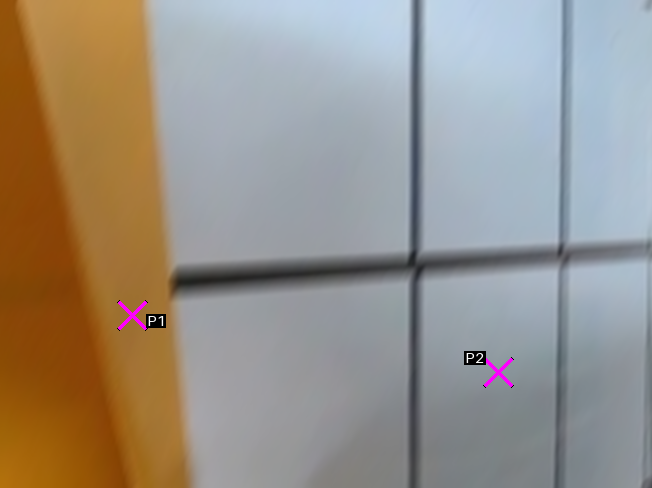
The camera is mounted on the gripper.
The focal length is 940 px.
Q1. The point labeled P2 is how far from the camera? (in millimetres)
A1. 282mm

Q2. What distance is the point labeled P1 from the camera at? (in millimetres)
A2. 155mm

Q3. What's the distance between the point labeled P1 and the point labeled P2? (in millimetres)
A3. 153mm

